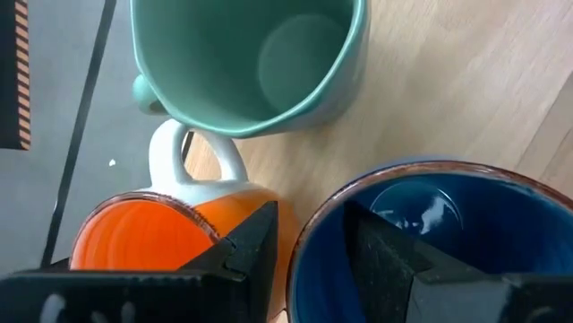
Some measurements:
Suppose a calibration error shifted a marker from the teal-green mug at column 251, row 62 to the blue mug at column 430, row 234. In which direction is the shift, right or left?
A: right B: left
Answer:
A
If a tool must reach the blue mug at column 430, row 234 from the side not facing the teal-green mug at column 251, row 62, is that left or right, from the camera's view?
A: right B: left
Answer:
A
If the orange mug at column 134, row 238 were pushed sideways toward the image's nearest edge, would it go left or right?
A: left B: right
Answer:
A
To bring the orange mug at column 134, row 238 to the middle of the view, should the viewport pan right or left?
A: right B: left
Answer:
B
